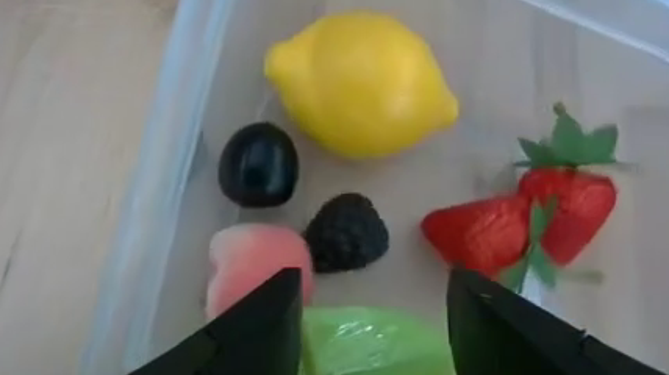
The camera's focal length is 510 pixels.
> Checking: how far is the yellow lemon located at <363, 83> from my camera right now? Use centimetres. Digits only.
14.1
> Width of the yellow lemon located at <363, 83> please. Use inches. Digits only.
1.8
